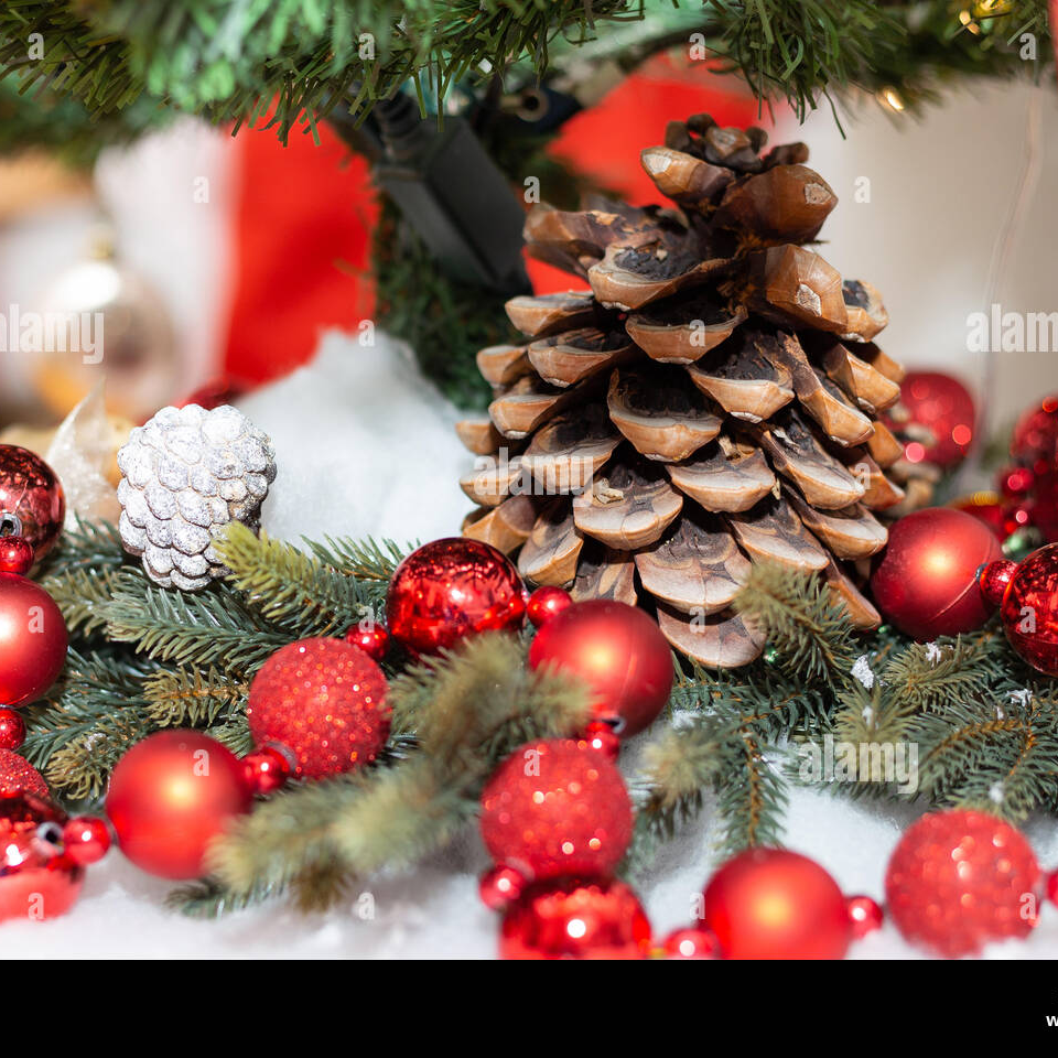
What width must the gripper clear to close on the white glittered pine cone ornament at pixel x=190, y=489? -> About 3.6 cm.
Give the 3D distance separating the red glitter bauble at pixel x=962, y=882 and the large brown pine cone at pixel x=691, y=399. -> About 12.6 cm.
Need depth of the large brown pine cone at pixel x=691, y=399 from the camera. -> About 35.9 cm.
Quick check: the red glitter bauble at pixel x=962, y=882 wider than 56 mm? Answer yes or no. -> No.
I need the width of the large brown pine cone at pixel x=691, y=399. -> About 9.8 cm.
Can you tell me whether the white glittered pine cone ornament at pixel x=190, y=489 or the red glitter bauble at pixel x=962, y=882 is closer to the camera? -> The red glitter bauble.
